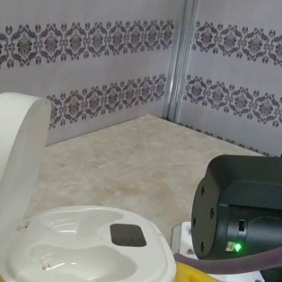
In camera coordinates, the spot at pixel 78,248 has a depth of 3.1 inches.
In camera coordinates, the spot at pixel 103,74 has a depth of 30.6 inches.
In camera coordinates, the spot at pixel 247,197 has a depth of 8.8 inches.
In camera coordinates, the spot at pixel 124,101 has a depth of 34.0 inches.
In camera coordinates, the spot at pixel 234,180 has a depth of 8.6 inches.
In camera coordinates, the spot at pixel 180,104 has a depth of 39.3 inches.
